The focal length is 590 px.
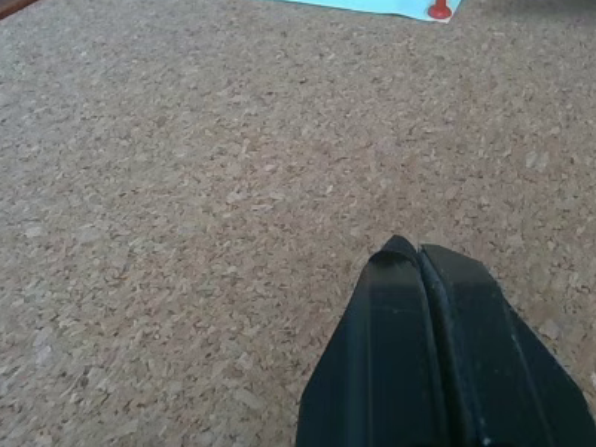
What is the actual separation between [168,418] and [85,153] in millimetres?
79

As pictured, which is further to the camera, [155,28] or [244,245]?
[155,28]

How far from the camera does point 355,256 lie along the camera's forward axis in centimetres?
11.6

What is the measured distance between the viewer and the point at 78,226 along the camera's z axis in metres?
0.13

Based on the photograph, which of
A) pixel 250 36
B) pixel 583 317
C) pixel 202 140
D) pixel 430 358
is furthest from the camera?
pixel 250 36

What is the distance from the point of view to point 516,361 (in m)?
0.07

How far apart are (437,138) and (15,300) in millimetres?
96

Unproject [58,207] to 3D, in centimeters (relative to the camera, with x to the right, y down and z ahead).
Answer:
(-5.3, -0.4, 13.7)

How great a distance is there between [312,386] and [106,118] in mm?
110

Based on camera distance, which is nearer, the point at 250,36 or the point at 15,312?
the point at 15,312

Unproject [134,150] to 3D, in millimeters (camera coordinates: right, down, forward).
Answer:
(-40, -18, 149)

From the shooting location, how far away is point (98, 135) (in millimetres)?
155

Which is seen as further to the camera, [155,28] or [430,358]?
[155,28]

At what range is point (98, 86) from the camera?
0.567 ft

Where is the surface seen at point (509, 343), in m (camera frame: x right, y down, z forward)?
(0.026, 0.015, 0.072)

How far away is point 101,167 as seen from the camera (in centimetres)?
14.6

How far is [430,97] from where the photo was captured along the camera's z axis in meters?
0.15

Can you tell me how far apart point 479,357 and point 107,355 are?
6.7cm

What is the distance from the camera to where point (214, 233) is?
0.12 m

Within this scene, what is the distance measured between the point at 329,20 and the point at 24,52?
0.10 m

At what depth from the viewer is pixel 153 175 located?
0.462 feet

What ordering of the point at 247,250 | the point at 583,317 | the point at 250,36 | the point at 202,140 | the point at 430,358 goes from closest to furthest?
the point at 430,358 < the point at 583,317 < the point at 247,250 < the point at 202,140 < the point at 250,36
